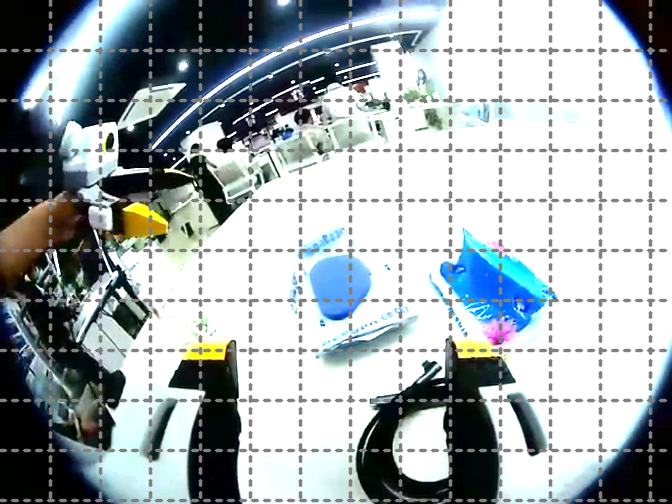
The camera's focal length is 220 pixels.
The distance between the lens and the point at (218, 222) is 3418 mm.
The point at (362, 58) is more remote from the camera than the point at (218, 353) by 3759 mm.
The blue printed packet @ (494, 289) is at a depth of 171 mm.
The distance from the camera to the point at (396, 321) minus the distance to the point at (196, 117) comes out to -3440 mm.
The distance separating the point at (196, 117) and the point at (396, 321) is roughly 5666 mm.
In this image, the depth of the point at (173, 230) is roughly 4053 mm.
